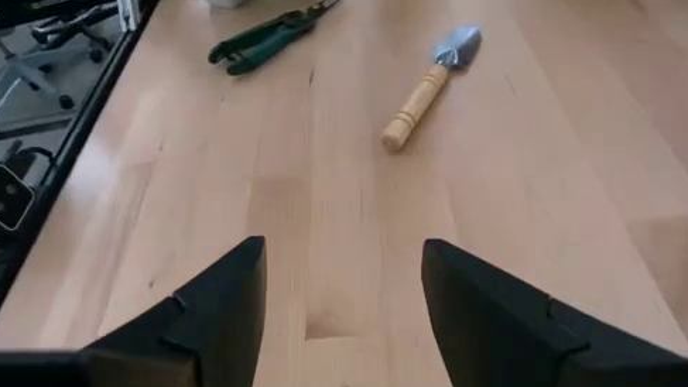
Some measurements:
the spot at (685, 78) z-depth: 0.335 meters
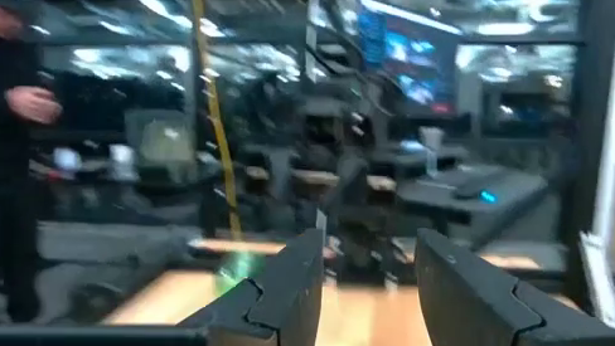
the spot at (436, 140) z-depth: 1.563 meters
